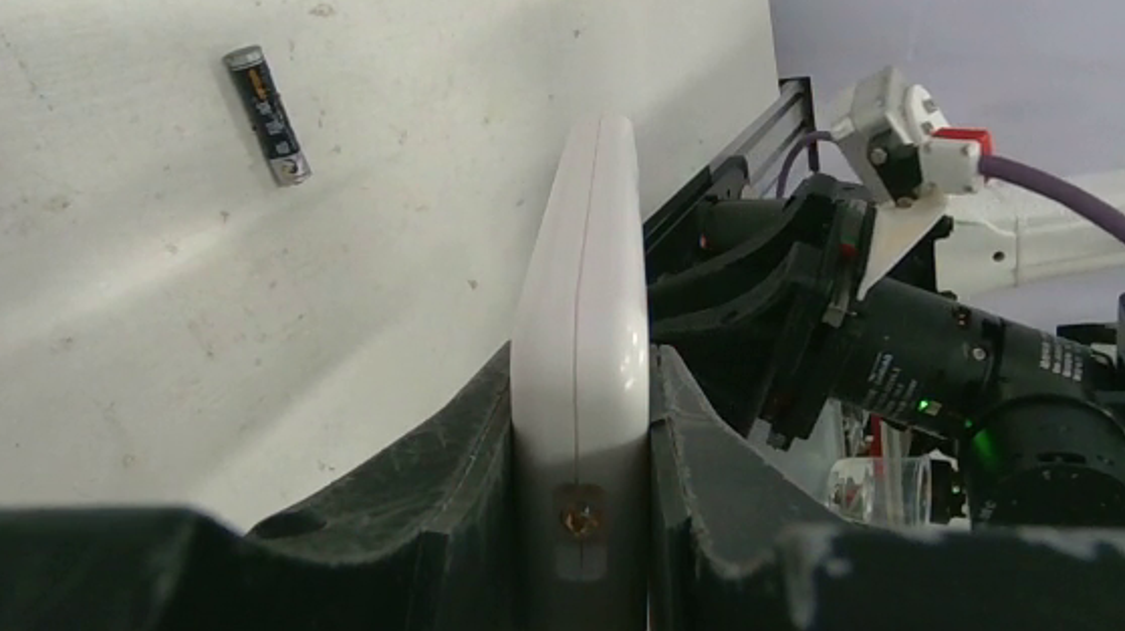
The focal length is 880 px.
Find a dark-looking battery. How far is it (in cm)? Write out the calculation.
Location: (246, 61)
Opposite edges: (240, 50), (298, 183)
Size in the image = sqrt((298 - 240)^2 + (183 - 50)^2) = 145 px
Real size ≈ 4.2 cm
Distance = focal length * real size / size in the image = 880 * 4.2 / 145 = 25.5 cm
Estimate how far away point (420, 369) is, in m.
0.333
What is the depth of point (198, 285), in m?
0.246
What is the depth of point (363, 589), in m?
0.045
